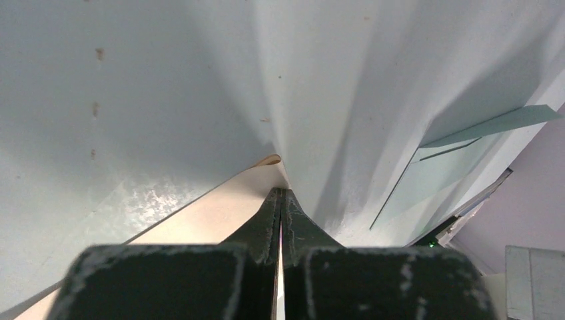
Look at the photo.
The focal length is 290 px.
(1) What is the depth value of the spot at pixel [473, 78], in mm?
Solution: It's about 205 mm away.
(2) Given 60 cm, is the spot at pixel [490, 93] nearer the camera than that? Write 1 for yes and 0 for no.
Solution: 1
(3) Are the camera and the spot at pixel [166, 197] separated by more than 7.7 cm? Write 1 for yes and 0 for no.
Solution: 1
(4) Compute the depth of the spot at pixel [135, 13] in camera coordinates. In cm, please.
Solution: Its depth is about 6.8 cm.
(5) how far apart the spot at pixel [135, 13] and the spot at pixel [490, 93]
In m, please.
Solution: Just about 0.278 m.
